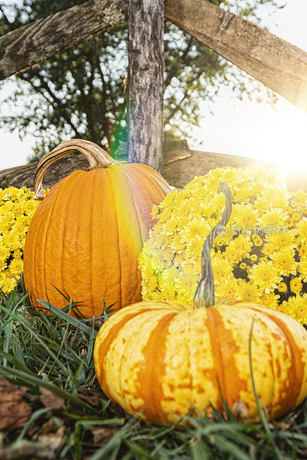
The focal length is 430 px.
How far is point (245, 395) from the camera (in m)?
0.430
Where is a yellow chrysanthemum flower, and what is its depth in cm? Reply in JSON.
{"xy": [265, 276], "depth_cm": 58.0}
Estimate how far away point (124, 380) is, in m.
0.457
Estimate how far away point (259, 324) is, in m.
0.462
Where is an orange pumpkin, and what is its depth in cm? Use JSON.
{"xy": [91, 231], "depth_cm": 71.3}
